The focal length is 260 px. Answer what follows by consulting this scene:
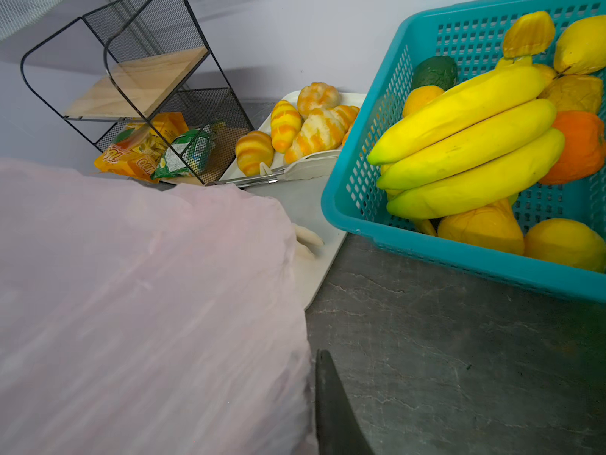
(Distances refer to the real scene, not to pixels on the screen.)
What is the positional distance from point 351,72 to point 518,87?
331 millimetres

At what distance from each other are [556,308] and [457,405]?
4.87 inches

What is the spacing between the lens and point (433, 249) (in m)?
0.19

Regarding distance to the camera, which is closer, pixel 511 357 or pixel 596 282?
pixel 596 282

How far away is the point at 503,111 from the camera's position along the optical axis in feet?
0.69

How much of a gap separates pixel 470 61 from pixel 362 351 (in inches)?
15.78

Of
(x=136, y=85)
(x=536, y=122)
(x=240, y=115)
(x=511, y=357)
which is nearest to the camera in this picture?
(x=536, y=122)

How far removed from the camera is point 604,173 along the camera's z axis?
0.25 m

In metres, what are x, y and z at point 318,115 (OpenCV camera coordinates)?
(0.025, -0.171, 0.407)

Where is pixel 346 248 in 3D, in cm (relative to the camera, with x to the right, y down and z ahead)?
(5.7, 2.5, 33.3)

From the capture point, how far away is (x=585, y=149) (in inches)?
9.14

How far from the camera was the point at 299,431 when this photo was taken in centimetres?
6.6

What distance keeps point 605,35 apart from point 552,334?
29.6 cm

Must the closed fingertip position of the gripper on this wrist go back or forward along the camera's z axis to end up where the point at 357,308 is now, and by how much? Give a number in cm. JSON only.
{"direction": "forward", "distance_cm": 19.8}

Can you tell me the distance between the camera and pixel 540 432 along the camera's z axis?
0.668 ft

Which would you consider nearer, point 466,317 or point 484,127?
point 484,127

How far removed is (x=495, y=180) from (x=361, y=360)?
0.20 metres

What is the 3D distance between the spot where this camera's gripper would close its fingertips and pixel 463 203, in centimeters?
21.1

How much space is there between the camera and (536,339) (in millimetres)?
230

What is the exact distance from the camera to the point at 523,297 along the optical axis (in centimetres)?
24.7

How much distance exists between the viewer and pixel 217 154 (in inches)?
18.66

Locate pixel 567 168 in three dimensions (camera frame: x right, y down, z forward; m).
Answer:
(0.255, -0.054, 0.242)

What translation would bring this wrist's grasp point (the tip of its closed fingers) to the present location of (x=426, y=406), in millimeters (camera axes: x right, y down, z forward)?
(112, 103, 138)

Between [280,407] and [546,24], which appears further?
[546,24]

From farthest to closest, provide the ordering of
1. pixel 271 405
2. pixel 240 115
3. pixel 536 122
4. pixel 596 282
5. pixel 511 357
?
pixel 240 115 → pixel 511 357 → pixel 536 122 → pixel 596 282 → pixel 271 405

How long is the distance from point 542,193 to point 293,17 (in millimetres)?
452

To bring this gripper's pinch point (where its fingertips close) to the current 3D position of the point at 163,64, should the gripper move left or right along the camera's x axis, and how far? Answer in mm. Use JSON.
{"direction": "left", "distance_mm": 239}
